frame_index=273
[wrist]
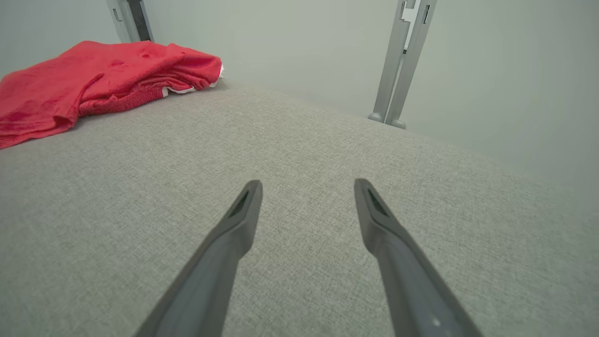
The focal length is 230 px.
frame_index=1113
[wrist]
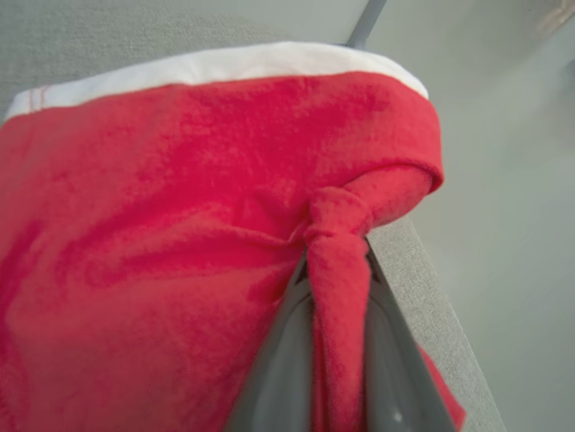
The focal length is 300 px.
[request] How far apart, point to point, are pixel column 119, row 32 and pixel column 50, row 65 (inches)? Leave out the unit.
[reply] 1.9
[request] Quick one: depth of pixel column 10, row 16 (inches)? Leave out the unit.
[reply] 7.0
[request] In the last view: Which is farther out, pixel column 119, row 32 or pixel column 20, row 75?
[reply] pixel column 119, row 32
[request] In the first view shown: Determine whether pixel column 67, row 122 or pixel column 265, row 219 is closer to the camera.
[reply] pixel column 265, row 219
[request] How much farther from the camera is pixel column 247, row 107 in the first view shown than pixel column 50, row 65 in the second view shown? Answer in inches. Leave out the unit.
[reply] 6.6
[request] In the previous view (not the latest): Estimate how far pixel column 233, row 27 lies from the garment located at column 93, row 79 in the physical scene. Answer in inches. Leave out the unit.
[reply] 22.4
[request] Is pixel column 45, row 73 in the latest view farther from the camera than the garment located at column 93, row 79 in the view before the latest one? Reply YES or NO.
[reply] NO
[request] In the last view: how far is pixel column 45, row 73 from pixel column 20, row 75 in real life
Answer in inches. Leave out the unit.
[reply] 0.4
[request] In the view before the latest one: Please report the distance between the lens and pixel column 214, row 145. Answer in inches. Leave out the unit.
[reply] 9.9
